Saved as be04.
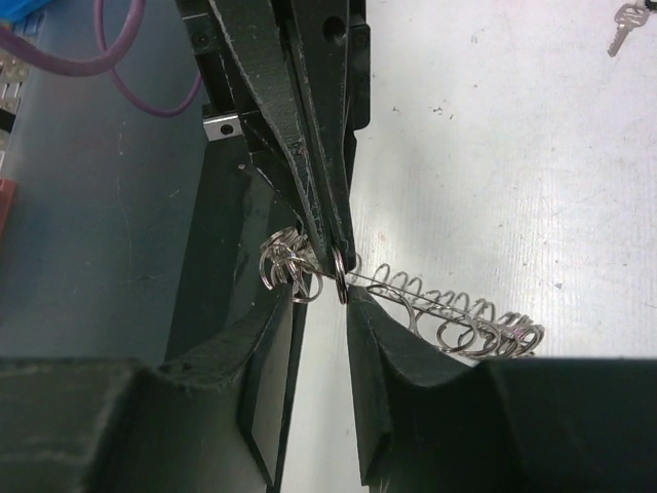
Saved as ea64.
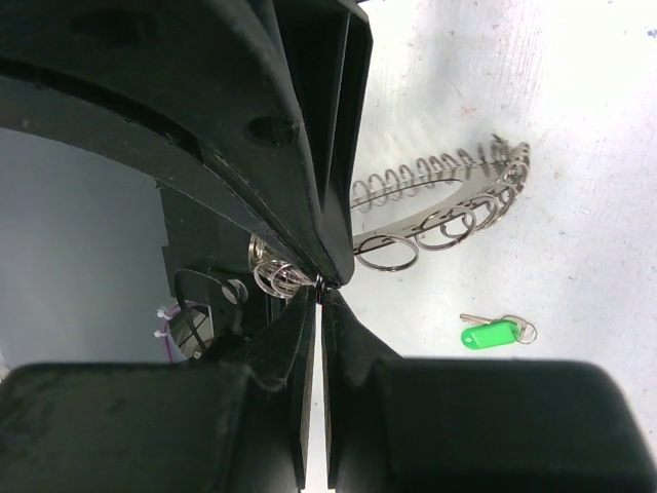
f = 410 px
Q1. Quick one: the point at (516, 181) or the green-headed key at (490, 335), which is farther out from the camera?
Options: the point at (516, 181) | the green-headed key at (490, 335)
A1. the green-headed key at (490, 335)

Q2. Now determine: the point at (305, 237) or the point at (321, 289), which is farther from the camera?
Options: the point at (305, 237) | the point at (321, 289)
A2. the point at (321, 289)

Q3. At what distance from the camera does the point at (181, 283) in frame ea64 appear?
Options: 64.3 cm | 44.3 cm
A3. 44.3 cm

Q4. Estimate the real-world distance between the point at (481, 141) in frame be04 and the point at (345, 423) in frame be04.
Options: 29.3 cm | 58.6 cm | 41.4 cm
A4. 29.3 cm

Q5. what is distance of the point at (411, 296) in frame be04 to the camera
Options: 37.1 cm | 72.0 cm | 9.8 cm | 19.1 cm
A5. 37.1 cm

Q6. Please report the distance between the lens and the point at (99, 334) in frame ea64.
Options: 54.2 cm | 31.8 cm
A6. 54.2 cm

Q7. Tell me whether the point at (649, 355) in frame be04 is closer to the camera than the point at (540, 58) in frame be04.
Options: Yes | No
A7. Yes

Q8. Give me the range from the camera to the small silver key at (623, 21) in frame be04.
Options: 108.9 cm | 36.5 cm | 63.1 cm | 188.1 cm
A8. 36.5 cm

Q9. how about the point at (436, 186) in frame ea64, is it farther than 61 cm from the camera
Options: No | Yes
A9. No

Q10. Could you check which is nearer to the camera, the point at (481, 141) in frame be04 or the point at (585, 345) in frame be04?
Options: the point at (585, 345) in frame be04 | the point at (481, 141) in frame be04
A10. the point at (585, 345) in frame be04

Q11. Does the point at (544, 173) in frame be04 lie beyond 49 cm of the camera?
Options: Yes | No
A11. No

